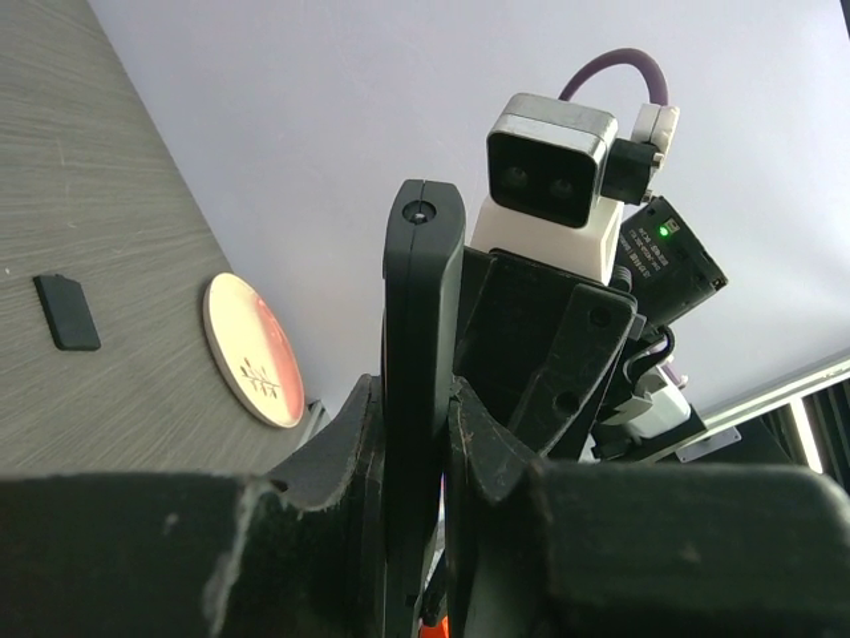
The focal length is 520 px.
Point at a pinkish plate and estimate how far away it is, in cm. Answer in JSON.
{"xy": [254, 348], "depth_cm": 65.7}
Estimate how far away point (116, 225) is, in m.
0.490
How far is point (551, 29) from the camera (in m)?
0.704
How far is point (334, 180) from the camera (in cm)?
73.7
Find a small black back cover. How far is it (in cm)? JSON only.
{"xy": [67, 310], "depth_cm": 37.4}
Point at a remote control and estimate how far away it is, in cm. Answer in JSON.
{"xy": [423, 294], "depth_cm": 8.9}
